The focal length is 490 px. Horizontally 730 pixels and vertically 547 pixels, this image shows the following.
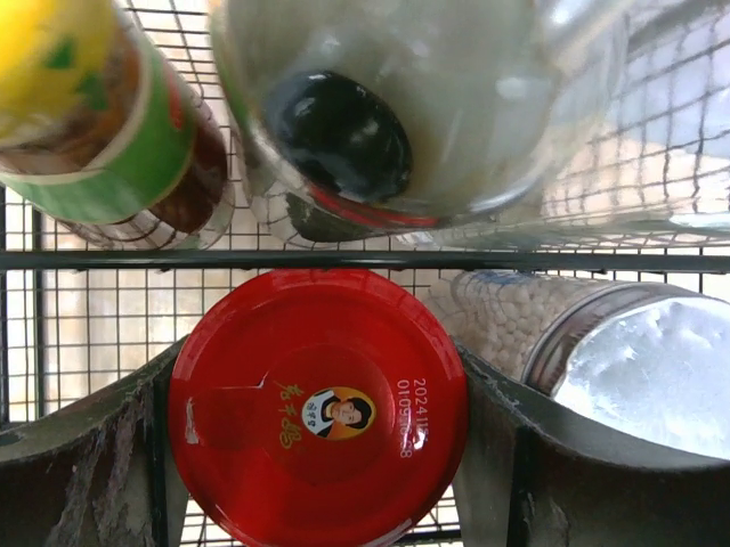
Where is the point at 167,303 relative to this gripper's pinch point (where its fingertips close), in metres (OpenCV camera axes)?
(-0.092, -0.005, 0.107)

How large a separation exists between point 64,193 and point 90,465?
0.044 metres

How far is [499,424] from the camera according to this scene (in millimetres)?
95

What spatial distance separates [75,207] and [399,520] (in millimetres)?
88

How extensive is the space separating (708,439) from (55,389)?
278 mm

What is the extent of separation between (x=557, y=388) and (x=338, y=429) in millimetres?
46

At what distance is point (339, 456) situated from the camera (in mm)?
99

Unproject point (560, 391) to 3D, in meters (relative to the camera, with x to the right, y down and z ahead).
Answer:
(0.041, 0.025, 0.104)

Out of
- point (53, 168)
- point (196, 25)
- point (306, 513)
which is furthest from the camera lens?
point (196, 25)

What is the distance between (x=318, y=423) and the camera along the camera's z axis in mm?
98

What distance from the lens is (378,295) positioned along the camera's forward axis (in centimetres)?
10.3

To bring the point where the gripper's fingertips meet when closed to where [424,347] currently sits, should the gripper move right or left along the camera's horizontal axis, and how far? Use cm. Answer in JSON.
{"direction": "right", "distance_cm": 2.5}

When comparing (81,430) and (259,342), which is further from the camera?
(259,342)

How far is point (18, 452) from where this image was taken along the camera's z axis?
5.9cm

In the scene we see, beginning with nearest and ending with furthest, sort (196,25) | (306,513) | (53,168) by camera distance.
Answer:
(53,168), (306,513), (196,25)

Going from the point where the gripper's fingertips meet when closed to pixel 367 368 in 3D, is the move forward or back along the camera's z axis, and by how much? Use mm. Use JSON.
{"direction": "back", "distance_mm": 48}

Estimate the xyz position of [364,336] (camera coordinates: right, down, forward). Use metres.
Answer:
(0.000, 0.013, 0.101)

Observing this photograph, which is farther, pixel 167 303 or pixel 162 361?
pixel 167 303

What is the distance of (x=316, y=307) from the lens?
0.327ft

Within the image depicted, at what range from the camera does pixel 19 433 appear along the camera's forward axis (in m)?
0.074

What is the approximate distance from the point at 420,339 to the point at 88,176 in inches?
2.70

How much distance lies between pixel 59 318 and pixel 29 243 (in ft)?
0.138

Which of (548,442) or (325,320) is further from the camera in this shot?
(325,320)

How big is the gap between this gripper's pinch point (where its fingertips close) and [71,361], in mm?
179

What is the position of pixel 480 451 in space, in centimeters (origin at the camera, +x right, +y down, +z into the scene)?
(2.5, 3.8, 10.6)

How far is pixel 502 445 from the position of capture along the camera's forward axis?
0.093 meters

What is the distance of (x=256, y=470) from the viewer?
96 millimetres
